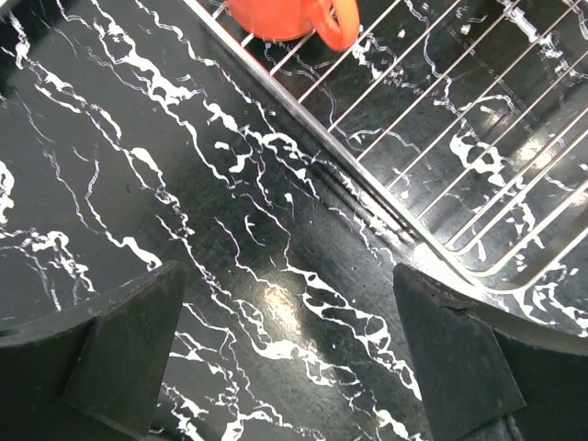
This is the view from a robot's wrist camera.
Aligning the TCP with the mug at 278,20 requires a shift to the left.
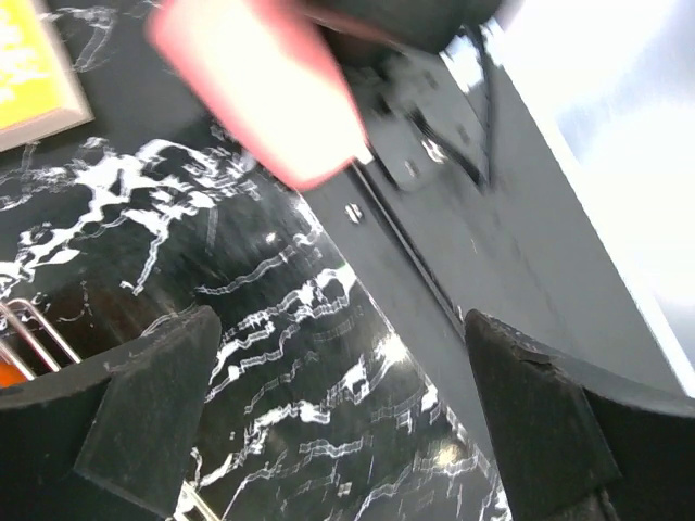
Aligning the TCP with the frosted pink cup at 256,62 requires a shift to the left.
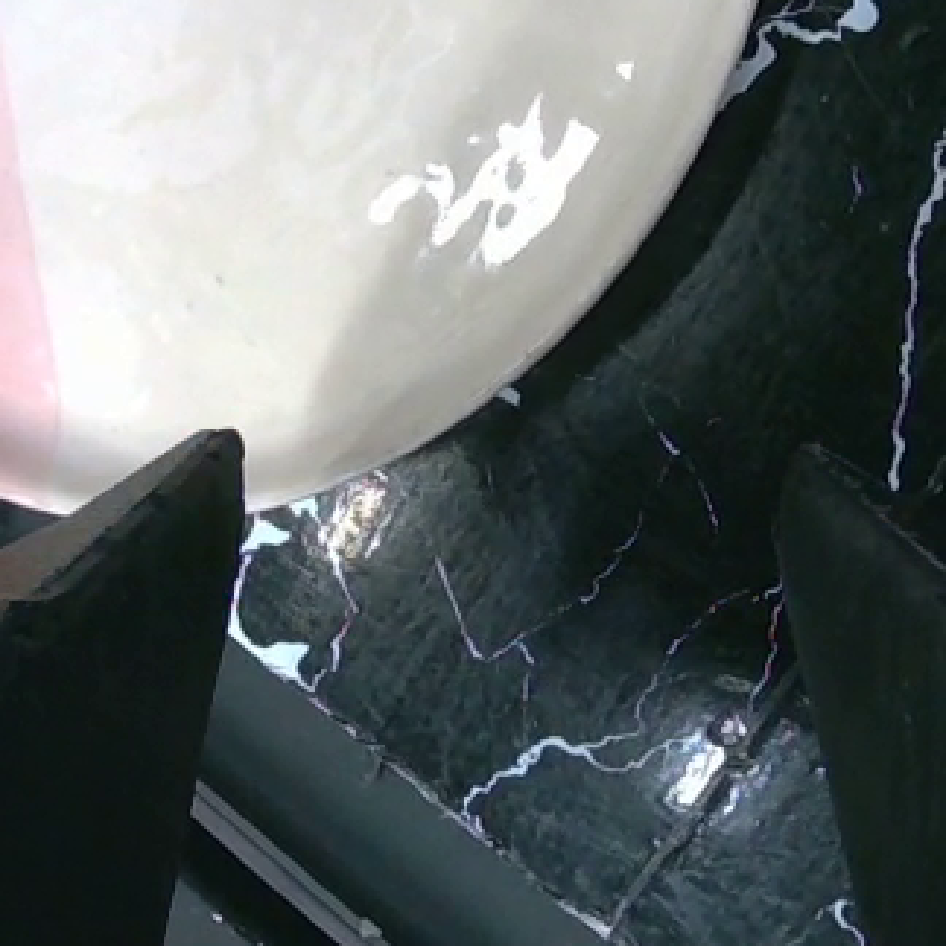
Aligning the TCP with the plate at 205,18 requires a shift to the left.
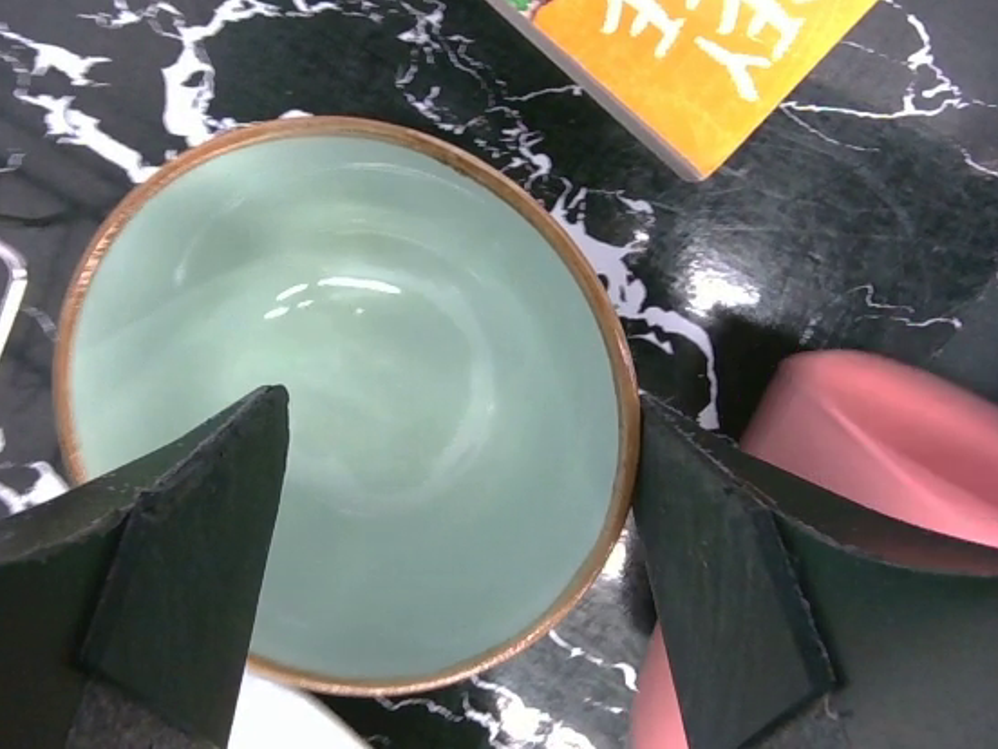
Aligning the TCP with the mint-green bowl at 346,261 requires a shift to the left.
